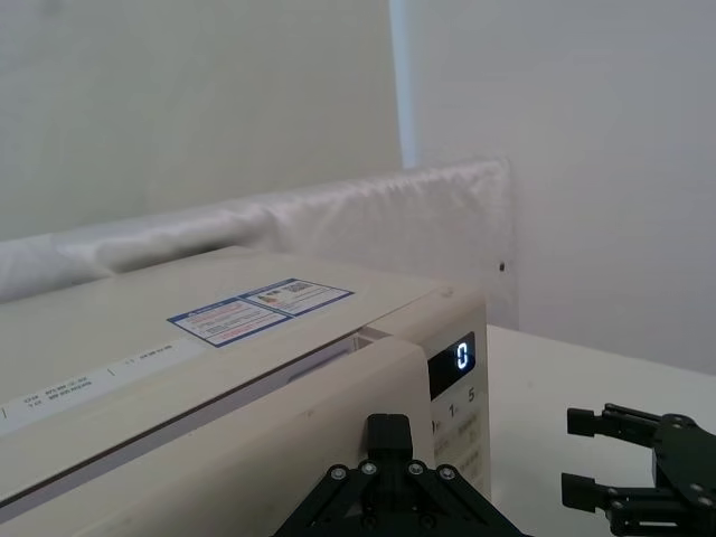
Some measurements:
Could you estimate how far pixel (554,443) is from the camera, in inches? 19.1 in.
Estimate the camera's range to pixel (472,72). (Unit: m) 0.815 m.
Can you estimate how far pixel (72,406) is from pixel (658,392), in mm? 630 mm.
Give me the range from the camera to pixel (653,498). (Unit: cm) 23.3 cm.
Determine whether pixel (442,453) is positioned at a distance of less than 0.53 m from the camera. Yes.
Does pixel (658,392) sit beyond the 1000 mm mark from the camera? No.
